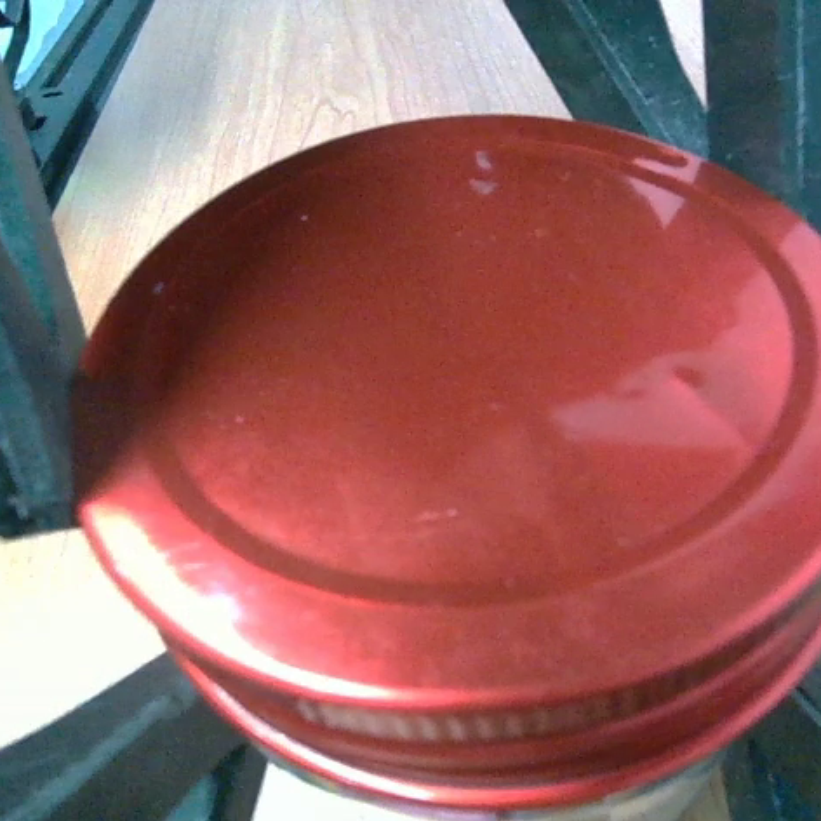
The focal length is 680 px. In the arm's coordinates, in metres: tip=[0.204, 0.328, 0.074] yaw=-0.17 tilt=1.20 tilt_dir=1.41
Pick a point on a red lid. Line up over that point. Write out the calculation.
Red lid: at (489, 465)
Spot straight below the gripper: (504, 657)
Error right in the picture ≈ 0.001 m
Error up in the picture ≈ -0.011 m (measured in the arm's xy plane; from this camera angle, the point appears above the landing spot)
Picture right, in the arm's axes = (cos(yaw), sin(yaw)) = (cos(-0.17), sin(-0.17)) = (0.986, -0.169)
Picture up, in the arm's axes = (-sin(yaw), cos(yaw)) = (0.169, 0.986)
Move = error right · picture right + error up · picture up = 0.001 · (0.986, -0.169) + (-0.011) · (0.169, 0.986) = (-0.001, -0.011) m
Target = tip + move = (0.204, 0.328) + (-0.001, -0.011) = (0.203, 0.317) m
Distance to move = √((-0.001)² + (-0.011)²) = 0.011 m
Lined up to begin with (within 0.02 m)? 0.011 < 0.02, so yes
